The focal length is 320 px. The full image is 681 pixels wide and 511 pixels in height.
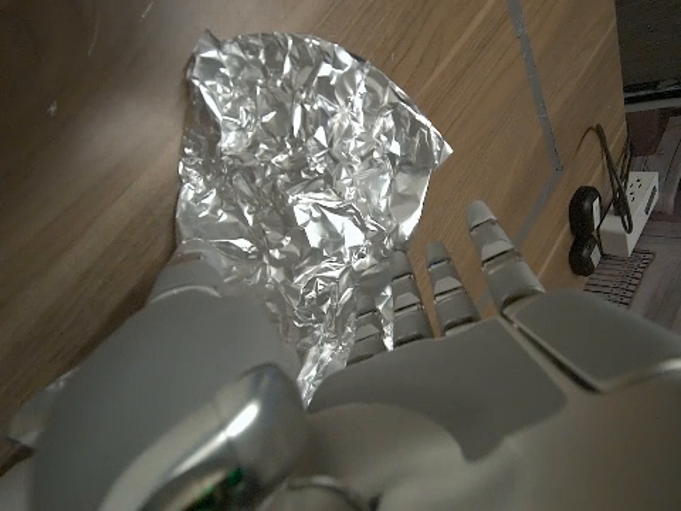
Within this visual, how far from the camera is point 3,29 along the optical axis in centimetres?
16.7

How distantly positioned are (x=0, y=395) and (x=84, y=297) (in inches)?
2.37

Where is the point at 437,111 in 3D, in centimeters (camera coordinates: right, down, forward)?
(9.6, -12.8, 30.3)

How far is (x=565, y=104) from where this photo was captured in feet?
1.375

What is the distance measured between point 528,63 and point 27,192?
46.0cm

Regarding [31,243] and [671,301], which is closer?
[31,243]

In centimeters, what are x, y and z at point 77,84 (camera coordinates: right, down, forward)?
(-13.8, -8.3, 18.2)

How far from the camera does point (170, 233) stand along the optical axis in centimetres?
20.7

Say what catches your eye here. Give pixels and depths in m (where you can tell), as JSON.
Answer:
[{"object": "white power strip", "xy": [640, 200], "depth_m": 0.531}, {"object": "foil", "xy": [305, 213]}]

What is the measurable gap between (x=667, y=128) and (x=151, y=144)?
0.908 meters

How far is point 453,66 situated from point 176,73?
24.0cm

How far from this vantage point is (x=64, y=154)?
0.184m

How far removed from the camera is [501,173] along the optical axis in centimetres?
37.4

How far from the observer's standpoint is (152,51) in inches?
7.67

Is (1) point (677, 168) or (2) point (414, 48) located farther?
(1) point (677, 168)

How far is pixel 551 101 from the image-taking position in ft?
1.311

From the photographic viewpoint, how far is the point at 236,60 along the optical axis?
0.189 meters

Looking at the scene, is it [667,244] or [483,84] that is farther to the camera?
[667,244]
